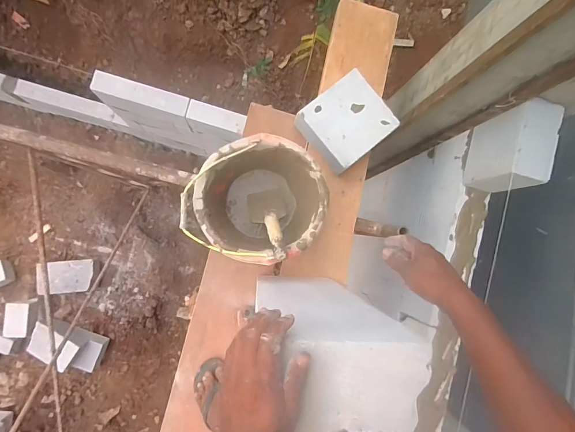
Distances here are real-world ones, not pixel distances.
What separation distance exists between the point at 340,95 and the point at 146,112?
1490mm

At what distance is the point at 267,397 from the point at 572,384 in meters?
1.38

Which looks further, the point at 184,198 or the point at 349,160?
the point at 349,160

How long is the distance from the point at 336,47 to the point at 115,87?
135.0 centimetres

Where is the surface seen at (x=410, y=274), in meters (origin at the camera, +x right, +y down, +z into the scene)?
(0.171, 0.082, 0.494)

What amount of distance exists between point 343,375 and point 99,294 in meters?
2.60

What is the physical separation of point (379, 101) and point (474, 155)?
1.108ft

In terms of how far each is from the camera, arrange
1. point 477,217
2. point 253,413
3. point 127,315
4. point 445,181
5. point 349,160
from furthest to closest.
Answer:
1. point 127,315
2. point 445,181
3. point 477,217
4. point 349,160
5. point 253,413

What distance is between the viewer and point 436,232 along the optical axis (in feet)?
3.71

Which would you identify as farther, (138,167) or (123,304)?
(123,304)

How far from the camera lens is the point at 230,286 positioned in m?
1.02

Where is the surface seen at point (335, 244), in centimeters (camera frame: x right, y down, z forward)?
(13.9, 8.2, 102.3)

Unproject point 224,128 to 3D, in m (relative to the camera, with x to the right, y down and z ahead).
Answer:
(-0.355, -0.493, 2.023)

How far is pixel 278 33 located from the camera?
8.675ft

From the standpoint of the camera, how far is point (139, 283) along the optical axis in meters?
2.64

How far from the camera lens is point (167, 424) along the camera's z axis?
0.97 metres

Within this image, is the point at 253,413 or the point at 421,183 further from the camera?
the point at 421,183

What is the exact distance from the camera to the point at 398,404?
39.3cm

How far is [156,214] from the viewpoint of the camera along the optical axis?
9.030 ft

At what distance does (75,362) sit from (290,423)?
2.60m

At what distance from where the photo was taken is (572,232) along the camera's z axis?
1.33 m

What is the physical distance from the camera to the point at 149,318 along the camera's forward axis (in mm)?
2602

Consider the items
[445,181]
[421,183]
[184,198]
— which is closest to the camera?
[184,198]
